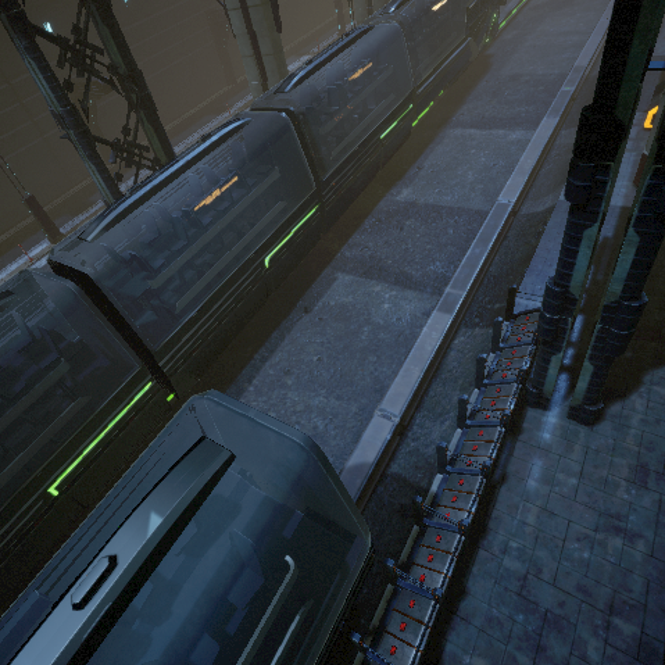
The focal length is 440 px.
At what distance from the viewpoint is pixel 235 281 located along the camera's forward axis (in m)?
12.9

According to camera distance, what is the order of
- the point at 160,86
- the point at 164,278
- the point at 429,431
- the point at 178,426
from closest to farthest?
1. the point at 164,278
2. the point at 429,431
3. the point at 178,426
4. the point at 160,86

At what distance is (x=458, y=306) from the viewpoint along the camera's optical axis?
44.8 feet

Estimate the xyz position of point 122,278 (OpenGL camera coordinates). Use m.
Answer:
(-5.71, 1.48, -11.51)

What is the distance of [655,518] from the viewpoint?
8.88 m

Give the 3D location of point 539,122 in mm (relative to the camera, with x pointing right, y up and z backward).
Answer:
(9779, 10068, -21719)

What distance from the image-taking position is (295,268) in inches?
623

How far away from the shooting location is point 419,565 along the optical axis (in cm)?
848

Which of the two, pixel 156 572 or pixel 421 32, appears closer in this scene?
pixel 156 572

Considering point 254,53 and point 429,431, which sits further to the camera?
point 254,53

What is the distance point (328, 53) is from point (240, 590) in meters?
16.5

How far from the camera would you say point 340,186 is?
650 inches

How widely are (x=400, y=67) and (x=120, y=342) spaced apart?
16596mm

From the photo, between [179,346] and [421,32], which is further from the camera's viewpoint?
[421,32]

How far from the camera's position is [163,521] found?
468cm

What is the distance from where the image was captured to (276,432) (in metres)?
5.74

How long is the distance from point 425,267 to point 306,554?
1101 centimetres

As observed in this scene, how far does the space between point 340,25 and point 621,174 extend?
28.3 meters

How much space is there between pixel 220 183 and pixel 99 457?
7593 mm

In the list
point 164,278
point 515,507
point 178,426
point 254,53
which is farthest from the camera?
point 254,53

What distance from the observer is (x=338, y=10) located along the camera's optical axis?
3387cm

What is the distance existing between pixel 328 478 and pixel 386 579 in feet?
14.3

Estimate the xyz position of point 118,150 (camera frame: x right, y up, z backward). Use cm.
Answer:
(-679, 577, -1319)
